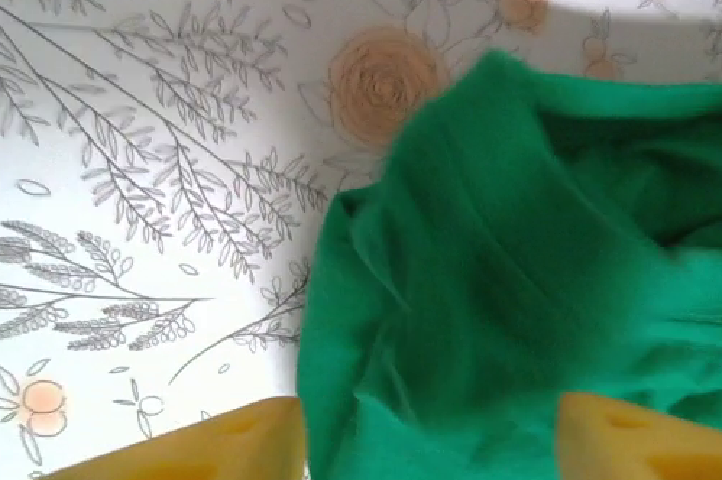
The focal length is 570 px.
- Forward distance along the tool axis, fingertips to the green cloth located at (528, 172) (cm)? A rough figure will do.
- 7 centimetres
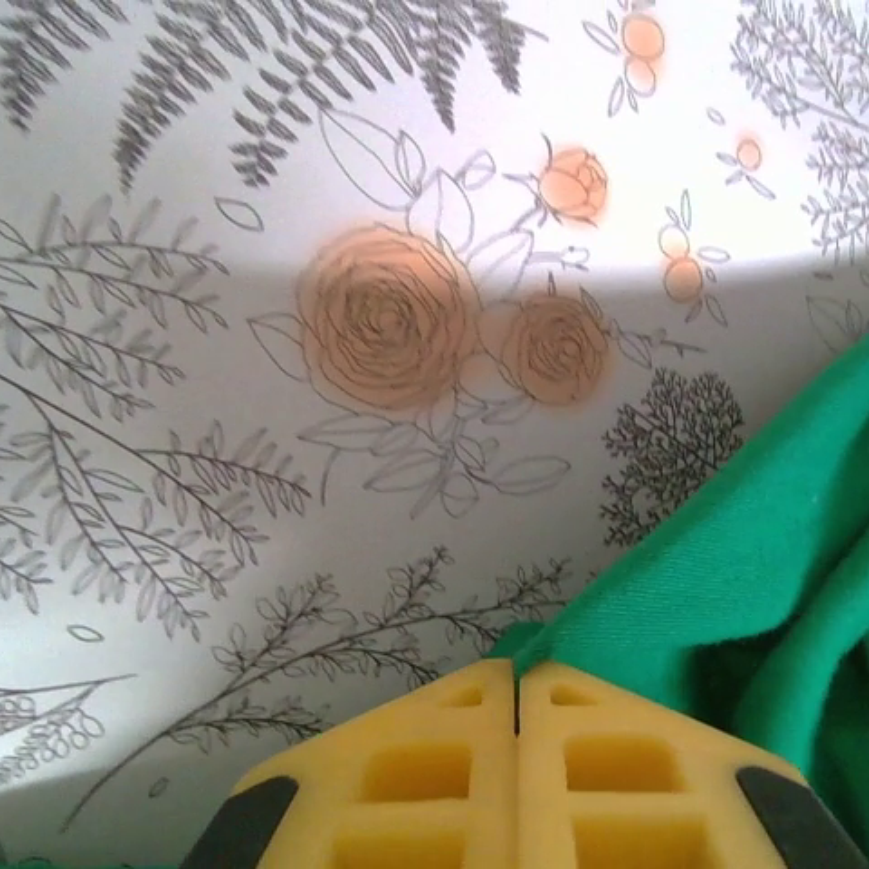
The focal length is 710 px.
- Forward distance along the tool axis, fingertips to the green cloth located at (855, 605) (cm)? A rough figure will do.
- 6 centimetres
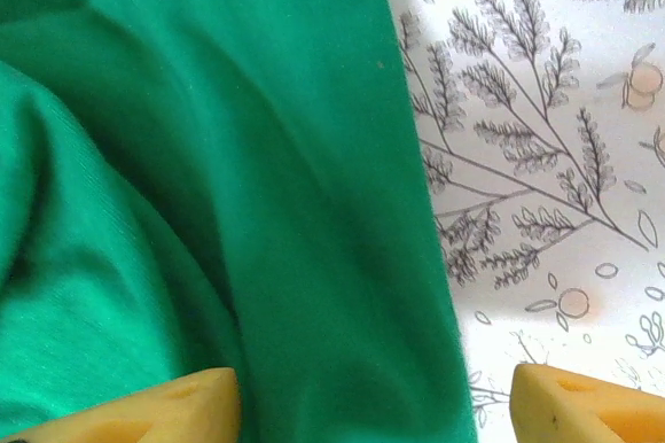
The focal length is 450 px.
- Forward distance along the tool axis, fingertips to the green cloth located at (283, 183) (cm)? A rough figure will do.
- 4 centimetres
